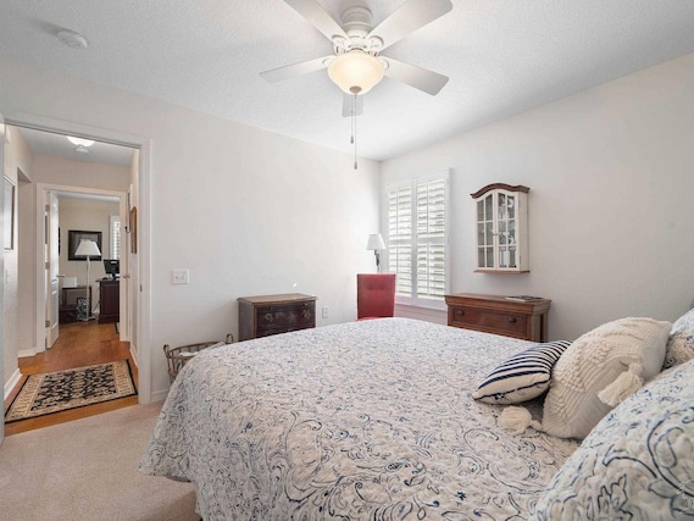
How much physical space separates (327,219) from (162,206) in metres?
1.77

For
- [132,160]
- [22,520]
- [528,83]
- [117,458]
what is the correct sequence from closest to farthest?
[22,520] < [117,458] < [528,83] < [132,160]

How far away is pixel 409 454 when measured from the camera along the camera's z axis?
2.56ft

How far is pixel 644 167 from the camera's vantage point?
2.38 m

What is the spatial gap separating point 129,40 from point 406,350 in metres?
2.52

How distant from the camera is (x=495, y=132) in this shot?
3300 mm

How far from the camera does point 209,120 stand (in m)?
3.16

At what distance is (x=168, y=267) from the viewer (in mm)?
2967

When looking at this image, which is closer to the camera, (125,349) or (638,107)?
(638,107)

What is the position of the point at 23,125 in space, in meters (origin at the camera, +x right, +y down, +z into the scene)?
(-2.28, -0.96, 2.40)

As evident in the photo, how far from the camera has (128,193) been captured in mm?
4613

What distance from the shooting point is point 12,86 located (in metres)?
2.35

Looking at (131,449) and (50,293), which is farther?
(50,293)

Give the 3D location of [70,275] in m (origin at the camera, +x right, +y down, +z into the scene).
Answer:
(-5.61, 0.30, 6.88)

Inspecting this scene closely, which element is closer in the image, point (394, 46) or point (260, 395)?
point (260, 395)

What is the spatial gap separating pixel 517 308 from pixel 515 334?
241mm

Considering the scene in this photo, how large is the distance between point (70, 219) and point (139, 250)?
5694 mm

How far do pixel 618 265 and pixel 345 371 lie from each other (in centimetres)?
243

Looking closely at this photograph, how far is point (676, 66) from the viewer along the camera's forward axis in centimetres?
224

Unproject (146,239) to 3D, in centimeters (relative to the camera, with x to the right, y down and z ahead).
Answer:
(-168, -18, 284)

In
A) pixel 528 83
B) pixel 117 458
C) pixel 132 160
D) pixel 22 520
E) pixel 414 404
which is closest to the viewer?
pixel 414 404

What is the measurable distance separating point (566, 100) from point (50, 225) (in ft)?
20.9

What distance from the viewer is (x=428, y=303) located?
393 cm
